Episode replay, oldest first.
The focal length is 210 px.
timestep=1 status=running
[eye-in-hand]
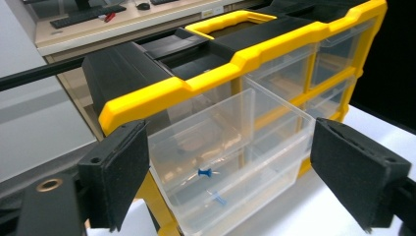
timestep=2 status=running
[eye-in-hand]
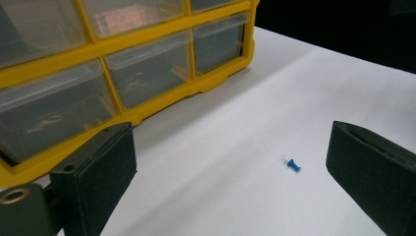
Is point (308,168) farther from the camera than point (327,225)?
yes
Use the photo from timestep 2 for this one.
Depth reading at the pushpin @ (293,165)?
It's about 23.5 centimetres away.
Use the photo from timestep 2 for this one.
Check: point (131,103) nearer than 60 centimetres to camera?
yes
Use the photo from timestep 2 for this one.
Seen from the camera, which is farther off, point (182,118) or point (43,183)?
point (182,118)
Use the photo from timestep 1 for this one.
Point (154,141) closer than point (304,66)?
yes
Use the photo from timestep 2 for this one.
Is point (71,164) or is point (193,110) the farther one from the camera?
Point (193,110) is farther.
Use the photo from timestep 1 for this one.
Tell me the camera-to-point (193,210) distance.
Looks like 11.3 centimetres.
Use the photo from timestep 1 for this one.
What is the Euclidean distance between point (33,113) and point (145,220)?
117.0 centimetres or so.
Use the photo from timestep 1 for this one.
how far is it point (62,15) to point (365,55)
About 176.9 centimetres, straight-line.
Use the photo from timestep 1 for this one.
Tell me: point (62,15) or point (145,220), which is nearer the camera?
Point (145,220) is closer.
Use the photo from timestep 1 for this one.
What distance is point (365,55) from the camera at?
I'd say 33.3 centimetres.
